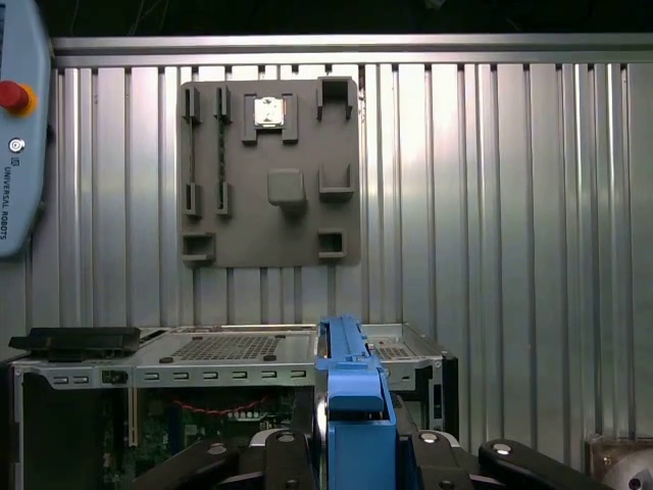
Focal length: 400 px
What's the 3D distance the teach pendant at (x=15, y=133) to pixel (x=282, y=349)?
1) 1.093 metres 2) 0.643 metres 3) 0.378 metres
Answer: 3
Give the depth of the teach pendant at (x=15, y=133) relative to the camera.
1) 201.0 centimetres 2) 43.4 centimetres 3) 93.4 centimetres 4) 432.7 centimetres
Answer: 2
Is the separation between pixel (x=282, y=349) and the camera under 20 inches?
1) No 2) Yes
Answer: 2
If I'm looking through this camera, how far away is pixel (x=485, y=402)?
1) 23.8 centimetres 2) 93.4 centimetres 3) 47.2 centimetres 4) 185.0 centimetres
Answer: 3
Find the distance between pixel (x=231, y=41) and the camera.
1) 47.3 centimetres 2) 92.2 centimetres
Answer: 1
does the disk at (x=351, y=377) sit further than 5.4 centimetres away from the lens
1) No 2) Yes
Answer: 2
